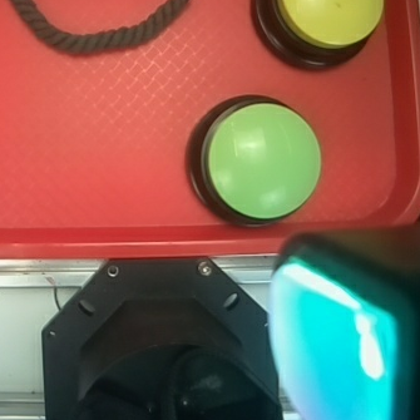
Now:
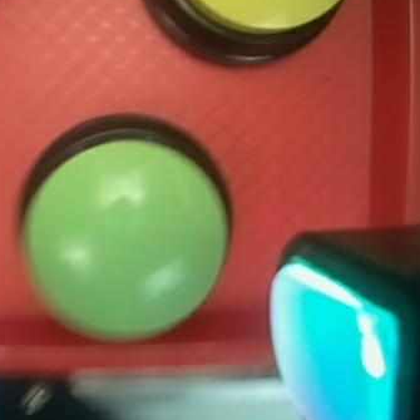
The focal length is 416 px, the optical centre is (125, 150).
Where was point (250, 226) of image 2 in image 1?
[324, 166]
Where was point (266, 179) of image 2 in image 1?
[333, 138]
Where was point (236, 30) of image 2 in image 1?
[318, 46]
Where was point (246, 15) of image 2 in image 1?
[325, 38]
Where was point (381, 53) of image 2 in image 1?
[396, 63]
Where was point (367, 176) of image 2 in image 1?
[393, 137]
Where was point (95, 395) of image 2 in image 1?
[232, 277]
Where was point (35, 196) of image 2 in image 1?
[213, 134]
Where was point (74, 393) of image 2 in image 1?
[220, 273]
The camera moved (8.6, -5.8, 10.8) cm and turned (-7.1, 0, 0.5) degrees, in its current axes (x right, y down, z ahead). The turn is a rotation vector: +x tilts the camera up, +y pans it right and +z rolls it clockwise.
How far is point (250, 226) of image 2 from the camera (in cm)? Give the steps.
Same point in image 1: (324, 166)
Lens distortion: small
With the camera's turn undone = (324, 166) rotated by (7.1, 0, -0.5) degrees = (325, 113)
Shift in y = 113 - 226 = -113 px
Pixels from centre = 113 - 150 = -37 px
Depth = (focal length * move down - pixels from centre * move ahead) / shift = (416 * (-5.8) - (-37) * 10.8) / (-113) = (-2412.8 - (-399.6)) / (-113) = -2013.2 / (-113) = 17.8 cm
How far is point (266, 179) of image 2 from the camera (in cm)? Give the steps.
Same point in image 1: (333, 138)
Lens distortion: small
With the camera's turn undone = (333, 138) rotated by (7.1, 0, -0.5) degrees = (335, 84)
Shift in y = 84 - 179 = -95 px
Pixels from centre = 84 - 150 = -66 px
Depth = (focal length * move down - pixels from centre * move ahead) / shift = (416 * (-5.8) - (-66) * 10.8) / (-95) = (-2412.8 - (-712.8)) / (-95) = -1700 / (-95) = 17.9 cm
